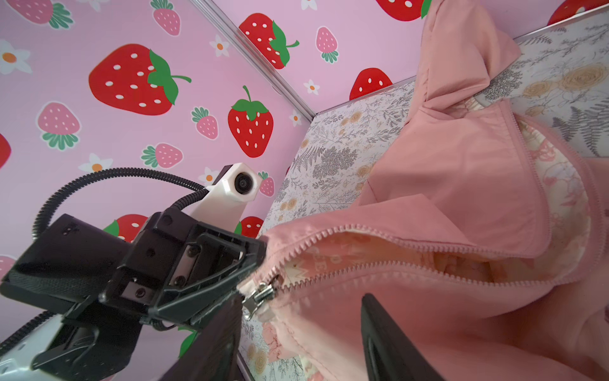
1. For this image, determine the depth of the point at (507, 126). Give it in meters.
0.278 meters
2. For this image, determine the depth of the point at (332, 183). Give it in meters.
0.553 meters
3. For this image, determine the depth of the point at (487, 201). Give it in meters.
0.260 meters
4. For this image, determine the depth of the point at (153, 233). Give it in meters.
0.161 meters
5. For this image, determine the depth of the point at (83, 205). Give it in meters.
0.513 meters
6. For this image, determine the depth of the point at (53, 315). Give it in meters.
0.182 meters
